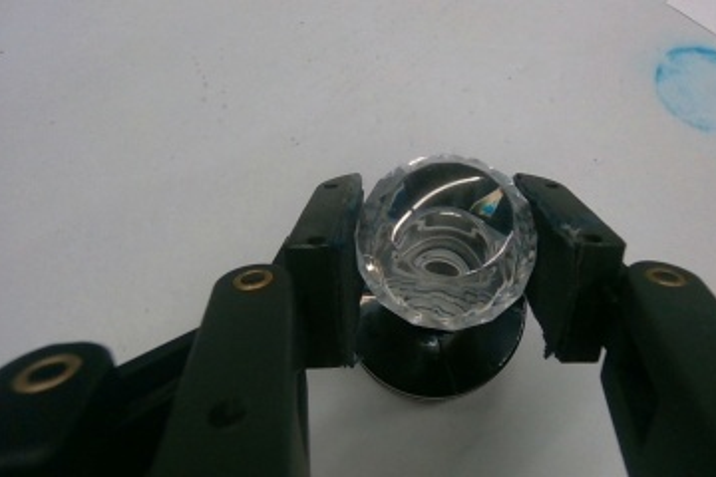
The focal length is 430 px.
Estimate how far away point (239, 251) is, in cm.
15.1
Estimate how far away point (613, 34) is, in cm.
20.2
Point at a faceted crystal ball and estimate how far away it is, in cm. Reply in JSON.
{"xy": [446, 229], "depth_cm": 8.9}
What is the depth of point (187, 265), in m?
0.15
